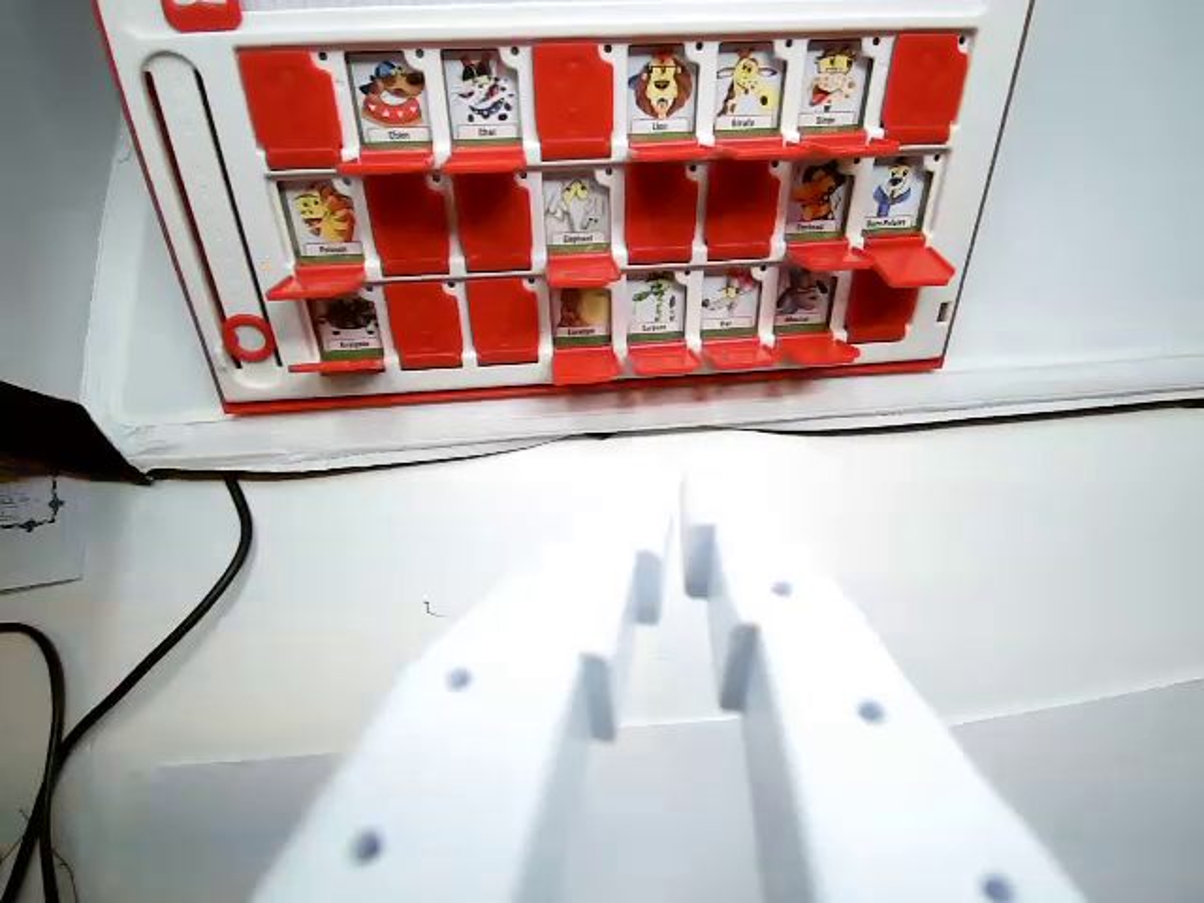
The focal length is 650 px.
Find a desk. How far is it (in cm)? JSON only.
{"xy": [377, 548], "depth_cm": 28.1}
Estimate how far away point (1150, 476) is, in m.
0.31
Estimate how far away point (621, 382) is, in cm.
29.2
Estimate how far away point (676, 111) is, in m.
0.24
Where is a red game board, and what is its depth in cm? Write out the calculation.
Location: (565, 85)
Opposite edges: (158, 205), (979, 205)
Size in the image = 979 - 158 = 821 px
Actual size: about 31.4 cm
Distance = focal length * actual size / size in the image = 650 * 31.4 / 821 = 24.9 cm
